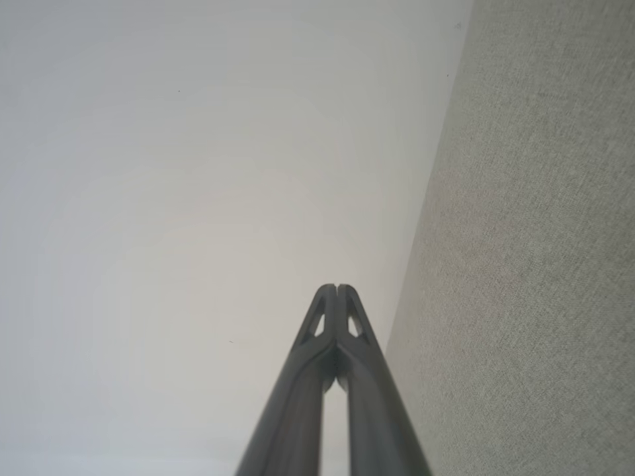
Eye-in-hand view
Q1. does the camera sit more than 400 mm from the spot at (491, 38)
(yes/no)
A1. no

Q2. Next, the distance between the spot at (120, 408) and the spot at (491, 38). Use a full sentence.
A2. In the real scene, the spot at (120, 408) and the spot at (491, 38) are separated by 1005 mm, point to point.

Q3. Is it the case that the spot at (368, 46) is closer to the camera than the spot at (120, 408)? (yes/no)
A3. yes

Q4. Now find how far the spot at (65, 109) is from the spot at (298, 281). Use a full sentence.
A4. The direct distance between the spot at (298, 281) and the spot at (65, 109) works out to 459 mm.

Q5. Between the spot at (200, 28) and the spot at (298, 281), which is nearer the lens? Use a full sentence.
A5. Of the spot at (200, 28) and the spot at (298, 281), the one nearer the lens is the spot at (200, 28).

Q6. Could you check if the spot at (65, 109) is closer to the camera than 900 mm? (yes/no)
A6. yes

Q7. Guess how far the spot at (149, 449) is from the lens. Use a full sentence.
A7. The distance between the camera and the spot at (149, 449) comes out to 858 mm.

